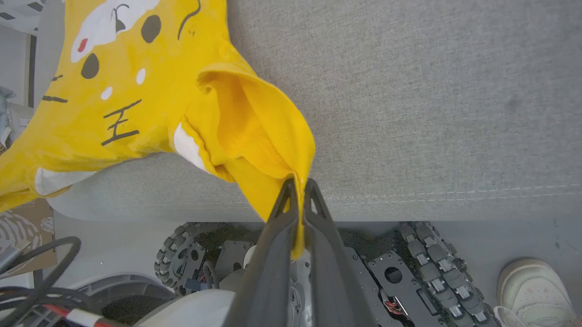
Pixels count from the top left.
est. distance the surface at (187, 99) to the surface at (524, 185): 24 centimetres
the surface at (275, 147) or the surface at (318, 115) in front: The surface at (275, 147)
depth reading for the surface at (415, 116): 14 centimetres
